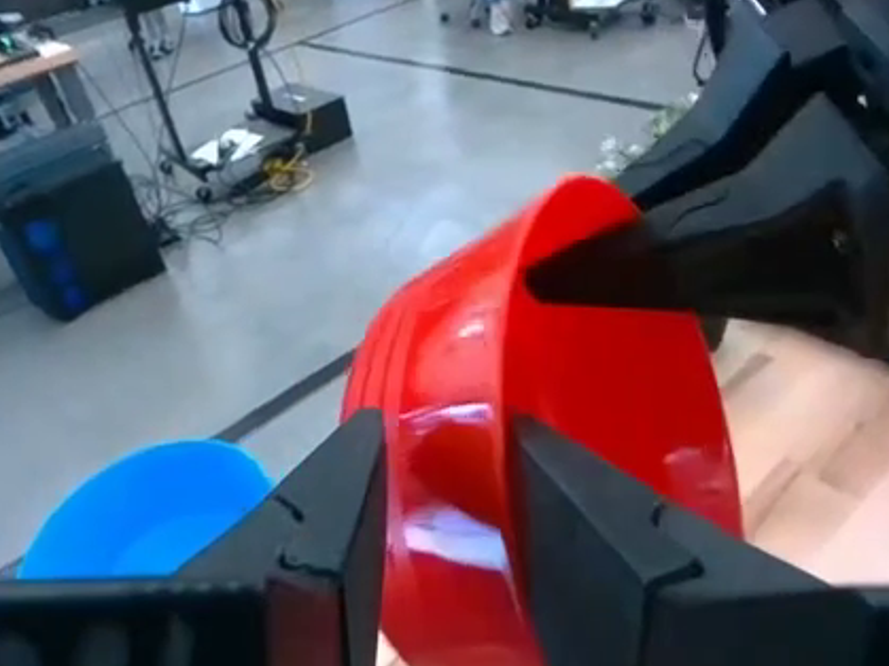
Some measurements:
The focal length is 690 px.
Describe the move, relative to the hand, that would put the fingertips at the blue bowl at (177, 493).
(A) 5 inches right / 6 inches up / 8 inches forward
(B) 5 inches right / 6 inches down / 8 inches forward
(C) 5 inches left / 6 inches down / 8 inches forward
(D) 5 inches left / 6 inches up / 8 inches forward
(C) 5 inches left / 6 inches down / 8 inches forward

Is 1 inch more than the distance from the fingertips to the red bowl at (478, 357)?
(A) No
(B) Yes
(B) Yes

